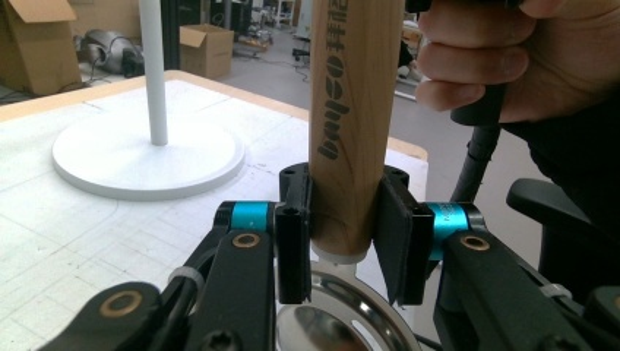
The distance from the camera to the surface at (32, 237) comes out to 252 mm.
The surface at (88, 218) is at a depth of 279 mm.
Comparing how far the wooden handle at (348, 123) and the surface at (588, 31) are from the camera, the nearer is the wooden handle at (348, 123).
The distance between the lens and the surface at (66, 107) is 444 mm.
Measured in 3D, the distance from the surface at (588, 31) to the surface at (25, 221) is 394 mm.
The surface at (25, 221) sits 264 mm from the camera.
